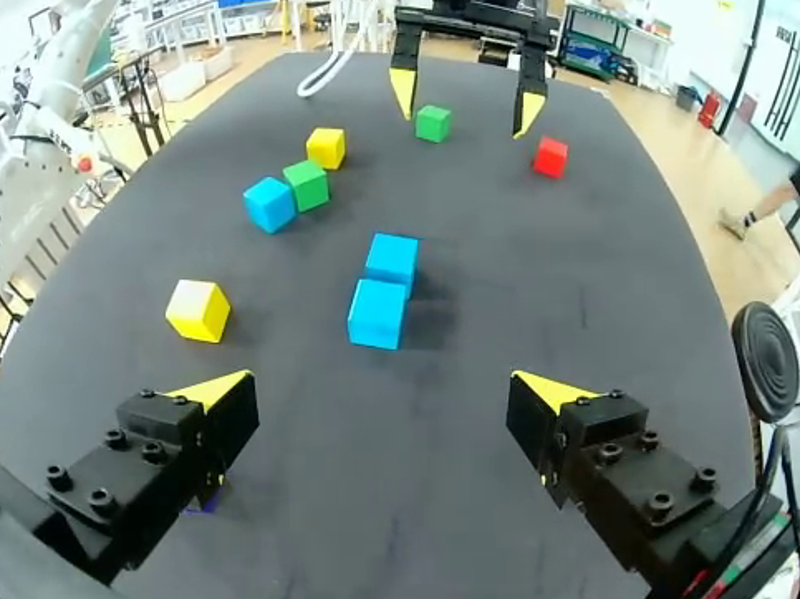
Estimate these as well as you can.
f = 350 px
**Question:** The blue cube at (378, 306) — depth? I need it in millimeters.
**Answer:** 200

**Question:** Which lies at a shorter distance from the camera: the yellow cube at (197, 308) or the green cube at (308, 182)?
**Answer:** yellow cube

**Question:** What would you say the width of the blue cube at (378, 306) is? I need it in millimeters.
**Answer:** 31

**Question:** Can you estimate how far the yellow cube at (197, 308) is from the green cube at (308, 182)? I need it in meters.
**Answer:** 0.138

